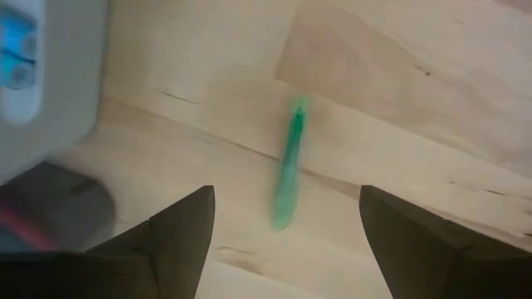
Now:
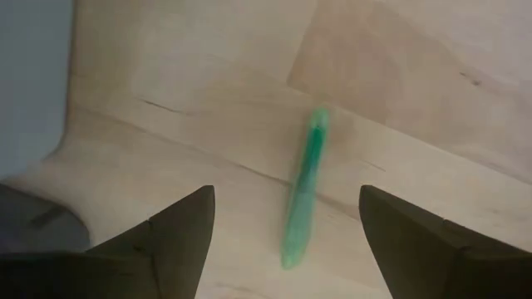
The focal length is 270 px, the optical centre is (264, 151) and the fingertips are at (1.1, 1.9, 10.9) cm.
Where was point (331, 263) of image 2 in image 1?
[314, 227]
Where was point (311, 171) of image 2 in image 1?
[294, 148]
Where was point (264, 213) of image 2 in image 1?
[257, 184]
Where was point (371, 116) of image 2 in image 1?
[344, 103]
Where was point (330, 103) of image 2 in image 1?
[310, 92]
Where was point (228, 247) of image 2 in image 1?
[228, 213]
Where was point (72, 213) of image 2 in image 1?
[101, 185]
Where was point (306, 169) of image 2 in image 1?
[290, 147]
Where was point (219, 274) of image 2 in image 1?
[222, 238]
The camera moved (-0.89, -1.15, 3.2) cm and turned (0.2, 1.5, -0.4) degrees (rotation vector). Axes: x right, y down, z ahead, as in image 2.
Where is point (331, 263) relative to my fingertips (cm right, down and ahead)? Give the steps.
Same point in image 1: (314, 227)
Lens distortion: small
Without the rotation = (314, 227) rotated by (-0.2, -1.5, 0.4) degrees = (306, 228)
Parallax in y = 228 − 263 = -35 px
Pixels from centre = 228 − 151 = 77 px
Depth = (focal length × move down − pixels from centre × move ahead) / parallax = (270 × (-1.15) − 77 × 3.2) / (-35) = (-310.5 − 246.4) / (-35) = -556.9 / (-35) = 15.9 cm
Right of the camera = (x − centre x) × depth / focal length = (331 − 264) × 15.9 / 270 = 3.9 cm
Down from the camera = (y − centre y) × depth / focal length = (263 − 151) × 15.9 / 270 = 6.6 cm
From the fingertips = (right, down, depth) − fingertips = (3.9, 6.6, 15.9) − (1.1, 1.9, 10.9) = (2.8, 4.7, 5.0) cm
Would closing now pinch that exact spot? no
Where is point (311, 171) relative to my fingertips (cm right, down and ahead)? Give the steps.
Same point in image 1: (294, 148)
Lens distortion: small
Without the rotation = (294, 148) rotated by (-0.2, -1.5, 0.4) degrees = (287, 149)
Parallax in x = 287 − 311 = -24 px
Pixels from centre = 287 − 264 = 23 px
Depth = (focal length × move right − pixels from centre × move ahead) / parallax = (270 × (-0.89) − 23 × 3.2) / (-24) = (-240.3 − 73.6) / (-24) = -313.9 / (-24) = 13.1 cm
Right of the camera = (x − centre x) × depth / focal length = (311 − 264) × 13.1 / 270 = 2.3 cm
Down from the camera = (y − centre y) × depth / focal length = (171 − 151) × 13.1 / 270 = 1.0 cm
From the fingertips = (right, down, depth) − fingertips = (2.3, 1.0, 13.1) − (1.1, 1.9, 10.9) = (1.2, -0.9, 2.2) cm
Would closing now pinch that exact spot? no
